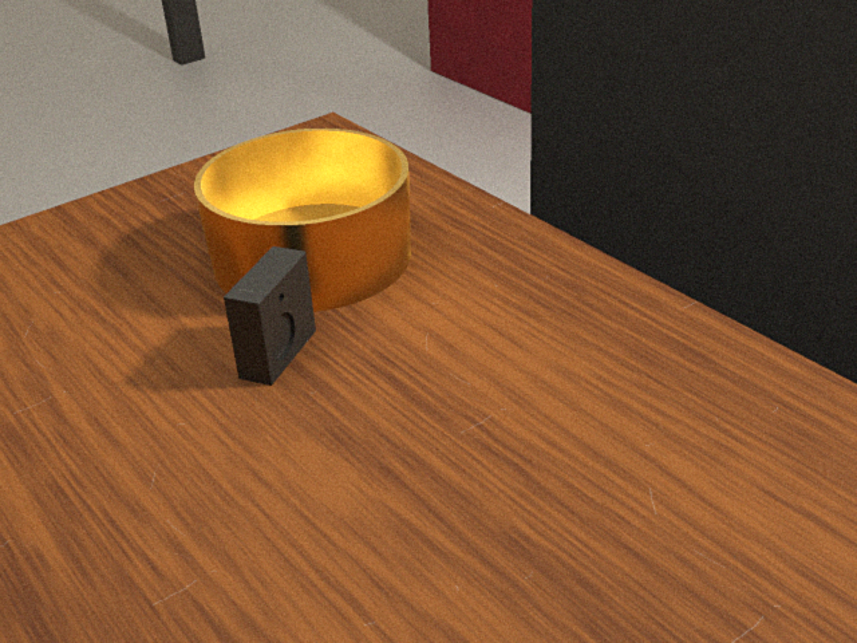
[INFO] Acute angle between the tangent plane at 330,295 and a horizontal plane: 87°
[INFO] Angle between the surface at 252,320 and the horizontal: 90°
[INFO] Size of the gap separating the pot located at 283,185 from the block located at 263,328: 1.3cm
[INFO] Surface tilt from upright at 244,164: 2°
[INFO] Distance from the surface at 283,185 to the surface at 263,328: 21.7cm
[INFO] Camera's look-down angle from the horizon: 34°
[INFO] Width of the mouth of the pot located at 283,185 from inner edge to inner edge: 14.1cm
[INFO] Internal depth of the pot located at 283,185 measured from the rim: 6.1cm
